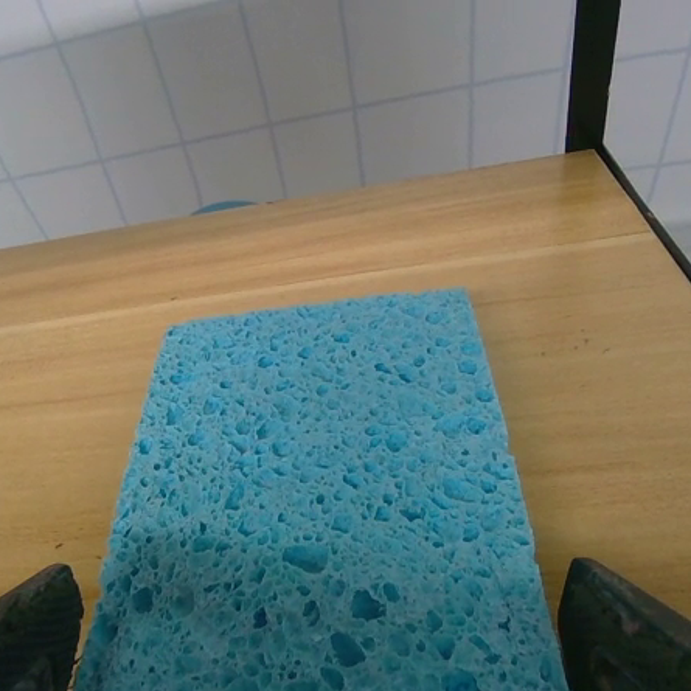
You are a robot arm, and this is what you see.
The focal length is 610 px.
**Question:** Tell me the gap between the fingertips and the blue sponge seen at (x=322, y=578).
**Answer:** 0.3 cm

